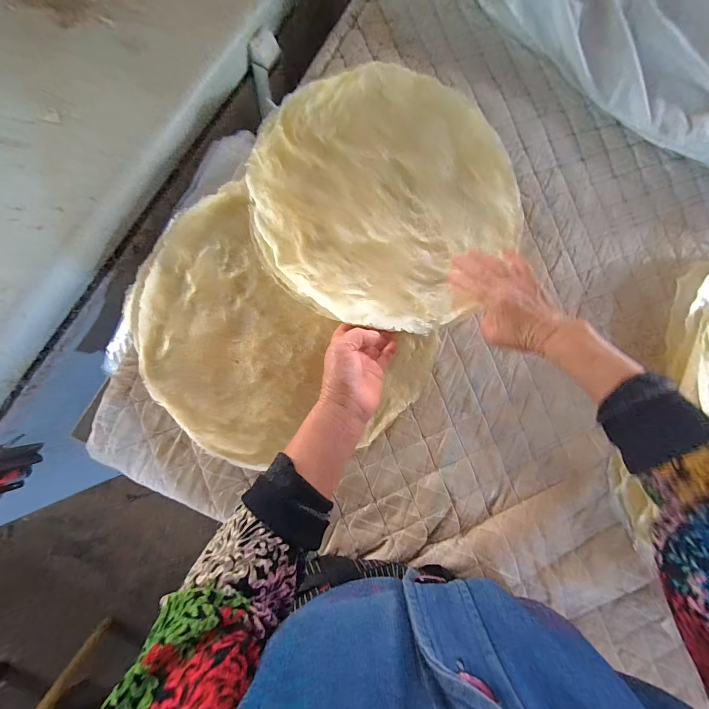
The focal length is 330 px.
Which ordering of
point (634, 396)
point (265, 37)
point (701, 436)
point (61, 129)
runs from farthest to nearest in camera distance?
point (265, 37)
point (61, 129)
point (634, 396)
point (701, 436)

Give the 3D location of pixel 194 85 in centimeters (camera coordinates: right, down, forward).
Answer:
(-21.2, -35.4, 43.5)

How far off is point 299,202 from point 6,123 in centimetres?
35.5

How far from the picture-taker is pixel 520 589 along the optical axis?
42.3 centimetres

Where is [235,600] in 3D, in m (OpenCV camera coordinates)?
(-0.091, 0.188, 0.253)

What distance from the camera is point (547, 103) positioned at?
521 millimetres

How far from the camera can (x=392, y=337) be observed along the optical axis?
433 millimetres

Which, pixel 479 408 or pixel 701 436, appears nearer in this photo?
pixel 701 436

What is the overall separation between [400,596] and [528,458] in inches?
12.27

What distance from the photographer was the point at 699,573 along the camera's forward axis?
240 millimetres

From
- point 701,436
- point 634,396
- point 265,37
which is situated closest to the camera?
point 701,436

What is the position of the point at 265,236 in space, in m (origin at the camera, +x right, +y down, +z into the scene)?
(-0.113, -0.148, 0.416)

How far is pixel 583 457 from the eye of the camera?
0.481 meters

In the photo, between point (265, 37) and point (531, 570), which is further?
point (265, 37)

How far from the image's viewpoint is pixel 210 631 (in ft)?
0.764

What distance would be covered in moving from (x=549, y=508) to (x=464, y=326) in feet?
0.871

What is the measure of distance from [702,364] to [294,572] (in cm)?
56.5

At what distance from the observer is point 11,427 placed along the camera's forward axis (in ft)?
1.394

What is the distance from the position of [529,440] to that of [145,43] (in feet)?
2.442

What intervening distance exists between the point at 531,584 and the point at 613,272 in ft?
1.517

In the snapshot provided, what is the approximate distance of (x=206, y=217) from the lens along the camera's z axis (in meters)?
0.435

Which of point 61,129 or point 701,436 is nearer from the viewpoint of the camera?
point 701,436

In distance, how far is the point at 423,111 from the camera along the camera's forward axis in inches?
18.39
